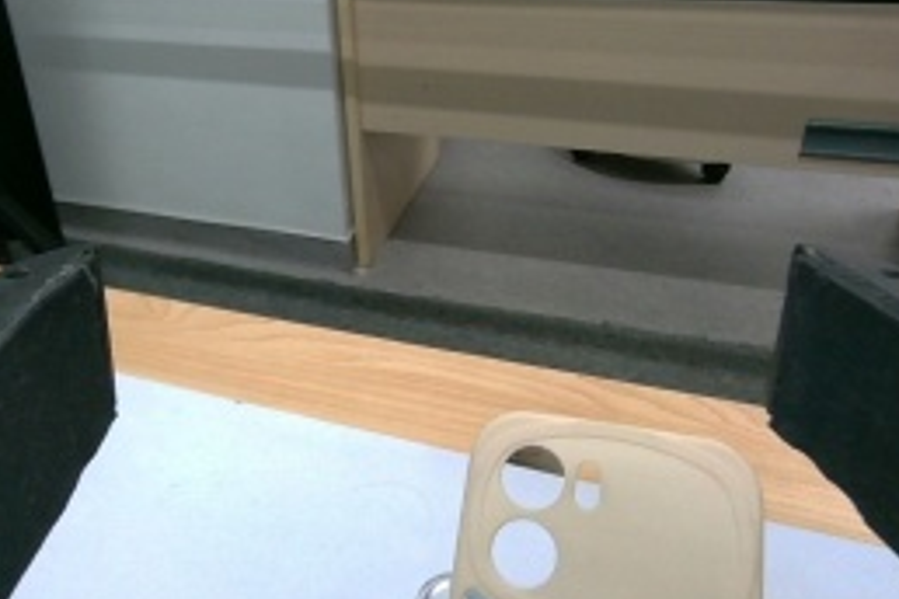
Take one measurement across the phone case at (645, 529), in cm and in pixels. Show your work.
Real size ≈ 8.2 cm
Edge pixels: (458, 529), (761, 529)
Apparent size = 761 - 458 = 303 px
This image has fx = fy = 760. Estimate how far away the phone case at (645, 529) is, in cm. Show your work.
Distance = focal length · real size / apparent size = 760 · 8.2 / 303 = 20.6 cm
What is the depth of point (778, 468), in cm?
35.5
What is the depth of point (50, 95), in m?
1.708
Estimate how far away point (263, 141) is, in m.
1.570
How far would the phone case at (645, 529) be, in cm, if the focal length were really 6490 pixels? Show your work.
Distance = focal length · real size / apparent size = 6490 · 8.2 / 303 = 175.6 cm
